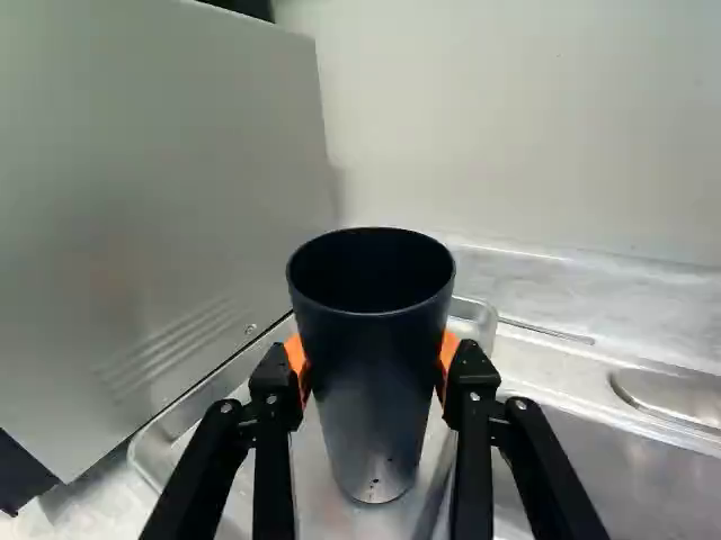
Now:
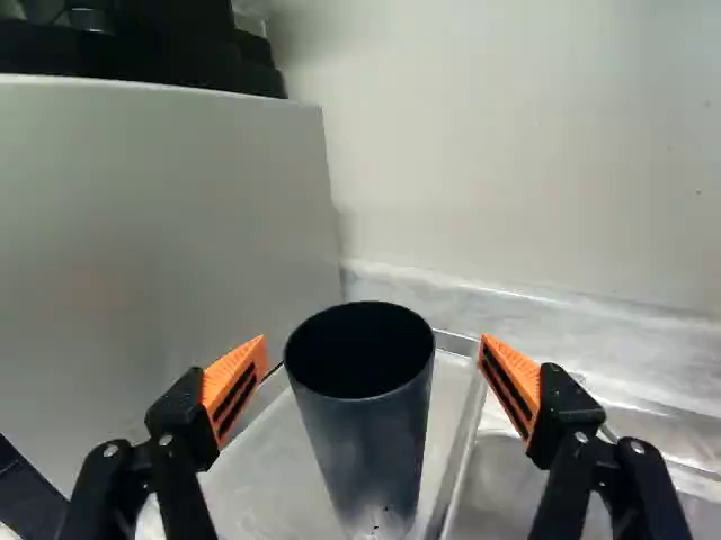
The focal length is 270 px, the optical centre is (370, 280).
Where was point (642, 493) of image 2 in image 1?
on the gripper
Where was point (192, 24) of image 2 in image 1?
out of view
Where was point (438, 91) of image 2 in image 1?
[446, 19]
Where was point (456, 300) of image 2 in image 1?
[460, 262]
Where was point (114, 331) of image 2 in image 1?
[73, 268]
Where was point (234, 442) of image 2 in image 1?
hidden
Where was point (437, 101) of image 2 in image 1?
[445, 32]
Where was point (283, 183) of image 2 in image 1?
[270, 121]
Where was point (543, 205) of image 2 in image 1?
[560, 150]
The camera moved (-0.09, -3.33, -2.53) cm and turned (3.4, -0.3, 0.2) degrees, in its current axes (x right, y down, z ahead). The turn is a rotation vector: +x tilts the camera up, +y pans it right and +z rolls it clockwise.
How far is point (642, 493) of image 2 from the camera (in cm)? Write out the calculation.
Match in image 1: it moves with the camera, so can't triangulate
Depth ≈ 8.2 cm
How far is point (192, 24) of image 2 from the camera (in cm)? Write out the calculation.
Match in image 1: out of view, so can't triangulate
Depth ≈ 22.0 cm
